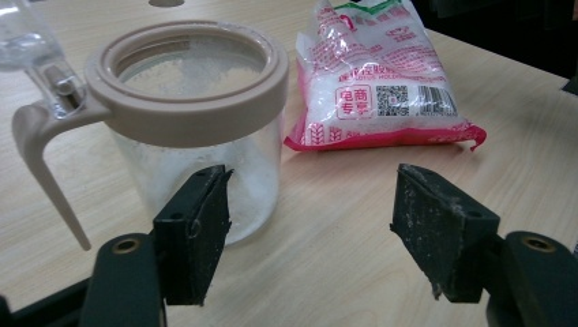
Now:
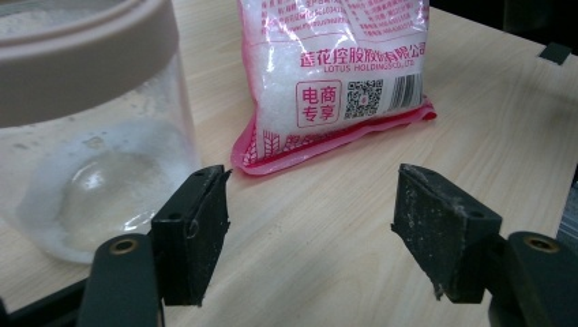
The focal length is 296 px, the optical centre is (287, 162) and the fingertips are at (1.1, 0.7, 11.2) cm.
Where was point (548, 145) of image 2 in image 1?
[570, 170]
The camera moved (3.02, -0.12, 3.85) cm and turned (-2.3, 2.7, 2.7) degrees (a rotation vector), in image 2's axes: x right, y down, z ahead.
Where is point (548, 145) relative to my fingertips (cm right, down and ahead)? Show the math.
In image 1: (570, 170)
Lens distortion: small
Corrected for the turn = (570, 170) rotated by (2.3, -2.7, -2.7) degrees = (544, 146)
Parallax in x = 544 - 548 = -4 px, too small to triangulate
Estimated depth ≈ 20.4 cm
Right of the camera ≈ 18.2 cm
Down from the camera ≈ -1.2 cm
From the fingertips = (right, down, depth) - fingertips = (18.2, -1.2, 20.4) - (1.1, 0.7, 11.2) = (17.1, -1.9, 9.2) cm
Would closing now pinch that exact spot? no
